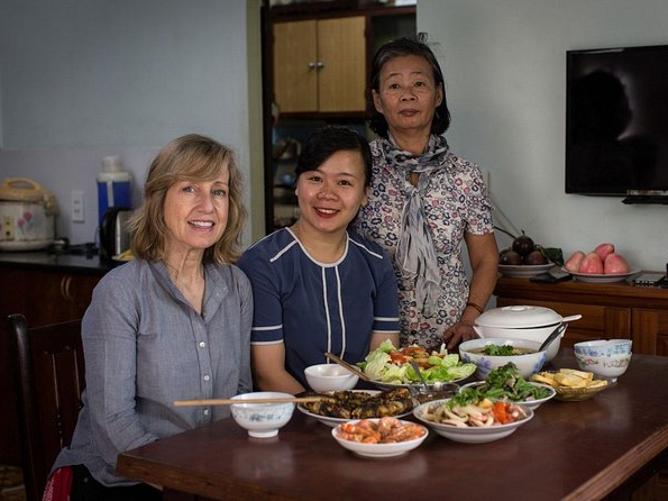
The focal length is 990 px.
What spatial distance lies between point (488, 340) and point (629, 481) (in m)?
0.53

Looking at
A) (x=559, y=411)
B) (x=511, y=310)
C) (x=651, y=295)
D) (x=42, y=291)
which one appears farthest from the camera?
(x=42, y=291)

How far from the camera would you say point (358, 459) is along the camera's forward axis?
1.65 metres

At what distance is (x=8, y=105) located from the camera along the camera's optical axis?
4.91m

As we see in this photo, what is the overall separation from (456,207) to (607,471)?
1413mm

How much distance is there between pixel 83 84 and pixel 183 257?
2.74 metres

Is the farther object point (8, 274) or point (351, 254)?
point (8, 274)

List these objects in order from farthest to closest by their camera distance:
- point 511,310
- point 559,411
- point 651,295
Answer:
point 651,295, point 511,310, point 559,411

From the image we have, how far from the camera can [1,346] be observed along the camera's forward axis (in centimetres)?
420

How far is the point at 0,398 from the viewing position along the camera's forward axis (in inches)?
167

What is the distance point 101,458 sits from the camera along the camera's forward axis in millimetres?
2082

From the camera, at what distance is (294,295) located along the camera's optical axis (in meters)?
2.38

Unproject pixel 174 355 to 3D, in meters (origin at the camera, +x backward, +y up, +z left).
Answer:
(-2.08, -0.22, 0.33)

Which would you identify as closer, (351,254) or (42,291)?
(351,254)

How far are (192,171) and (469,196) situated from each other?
3.56 ft

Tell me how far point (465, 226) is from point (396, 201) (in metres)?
0.26

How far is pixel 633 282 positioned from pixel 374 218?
1.07m

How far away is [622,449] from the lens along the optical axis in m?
1.71

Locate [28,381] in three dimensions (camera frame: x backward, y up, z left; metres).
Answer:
(-2.14, -0.28, 0.65)

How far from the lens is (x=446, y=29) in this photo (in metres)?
3.96

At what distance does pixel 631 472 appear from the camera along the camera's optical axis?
1697 mm

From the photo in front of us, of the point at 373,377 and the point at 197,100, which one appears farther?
the point at 197,100

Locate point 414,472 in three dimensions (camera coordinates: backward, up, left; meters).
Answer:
(-1.58, -0.35, -0.13)
